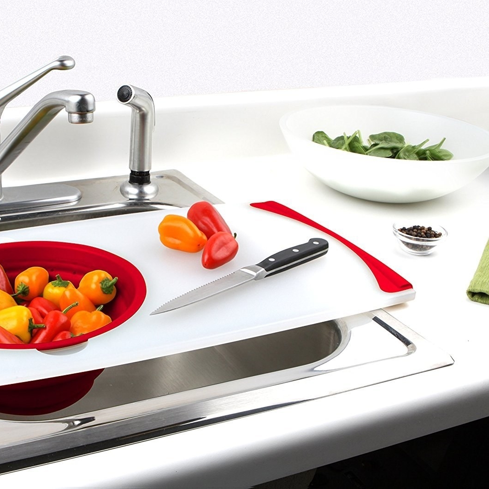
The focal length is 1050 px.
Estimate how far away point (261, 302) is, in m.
1.129
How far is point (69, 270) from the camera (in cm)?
122.8
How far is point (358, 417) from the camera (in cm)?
98.1
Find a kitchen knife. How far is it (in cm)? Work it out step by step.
Location: (251, 273)
Edges: (151, 313), (327, 243)
Apparent size = √((327 - 151)² + (313 - 243)²) = 189 px
True size ≈ 21.0 cm
Distance = focal length × true size / apparent size = 1050 × 21.0 / 189 = 116.7 cm
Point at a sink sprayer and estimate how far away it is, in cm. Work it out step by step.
Location: (139, 143)
Edges: (138, 88), (140, 198)
Apparent size = √((140 - 138)² + (198 - 88)²) = 110 px
True size ≈ 14.6 cm
Distance = focal length × true size / apparent size = 1050 × 14.6 / 110 = 139.4 cm
